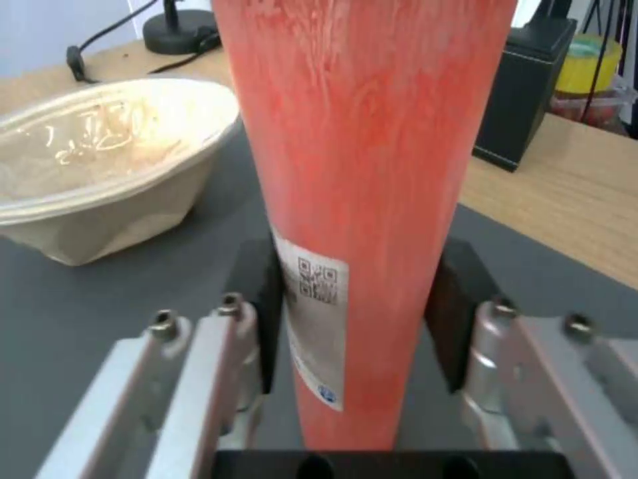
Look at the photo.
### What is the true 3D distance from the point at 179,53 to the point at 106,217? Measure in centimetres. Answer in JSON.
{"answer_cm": 41.2}

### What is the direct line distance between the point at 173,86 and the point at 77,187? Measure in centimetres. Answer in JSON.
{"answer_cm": 10.3}

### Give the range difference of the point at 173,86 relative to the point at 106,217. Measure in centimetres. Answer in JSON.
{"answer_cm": 8.0}

